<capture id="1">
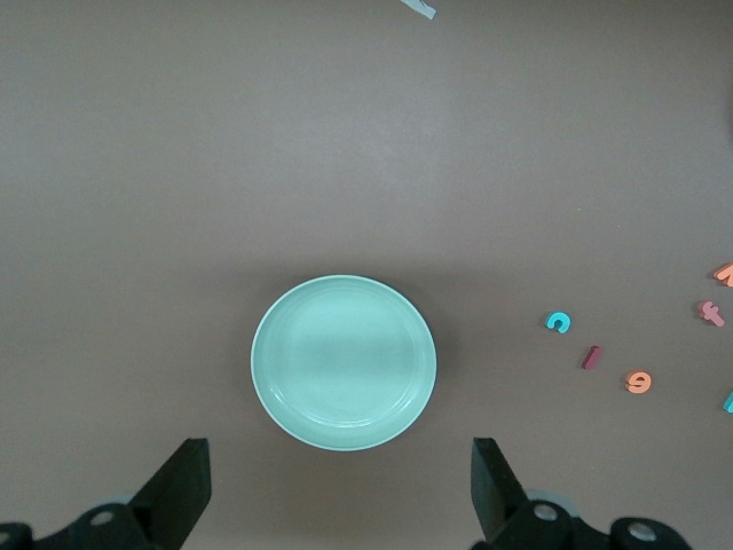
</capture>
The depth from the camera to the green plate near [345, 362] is 49.4 centimetres.
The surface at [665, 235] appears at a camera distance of 47.3 centimetres.
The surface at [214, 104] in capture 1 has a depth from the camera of 45.0 centimetres.
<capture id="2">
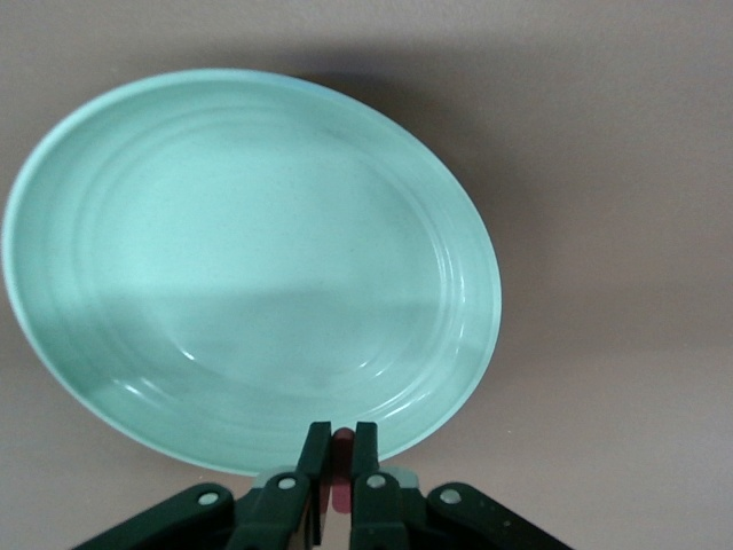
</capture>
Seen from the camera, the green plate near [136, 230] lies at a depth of 18.5 centimetres.
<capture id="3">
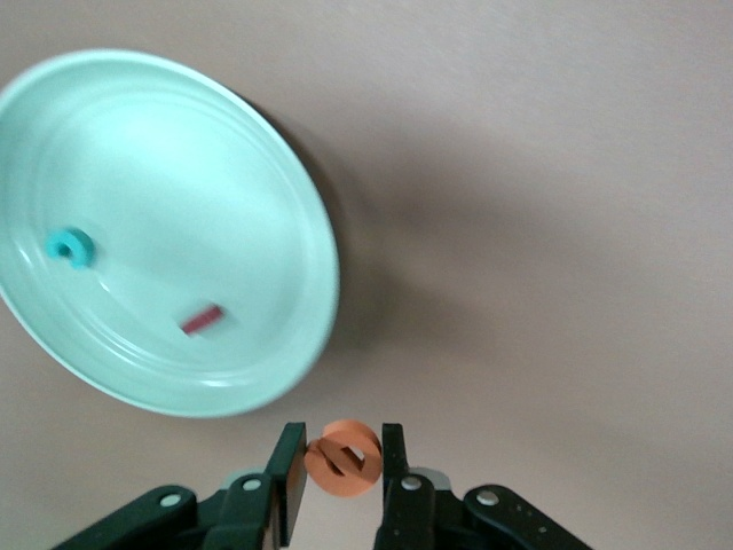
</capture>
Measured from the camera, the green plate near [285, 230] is 23.7 centimetres away.
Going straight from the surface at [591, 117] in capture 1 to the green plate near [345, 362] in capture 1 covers 36.5 centimetres.
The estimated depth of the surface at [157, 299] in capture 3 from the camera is 26.5 centimetres.
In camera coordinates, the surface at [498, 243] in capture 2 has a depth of 19.4 centimetres.
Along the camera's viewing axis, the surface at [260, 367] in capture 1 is 47.8 centimetres out.
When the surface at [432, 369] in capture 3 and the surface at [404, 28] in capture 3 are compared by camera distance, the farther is the surface at [432, 369] in capture 3.
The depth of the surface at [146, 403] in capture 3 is 26.7 centimetres.
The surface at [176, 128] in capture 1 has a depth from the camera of 45.4 centimetres.
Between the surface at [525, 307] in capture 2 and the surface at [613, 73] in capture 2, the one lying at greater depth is the surface at [525, 307] in capture 2.
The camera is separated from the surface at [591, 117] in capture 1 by 45.1 centimetres.
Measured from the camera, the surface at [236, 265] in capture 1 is 47.9 centimetres away.
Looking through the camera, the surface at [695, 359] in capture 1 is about 49.7 centimetres away.
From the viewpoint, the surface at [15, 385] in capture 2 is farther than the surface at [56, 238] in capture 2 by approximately 6.0 centimetres.
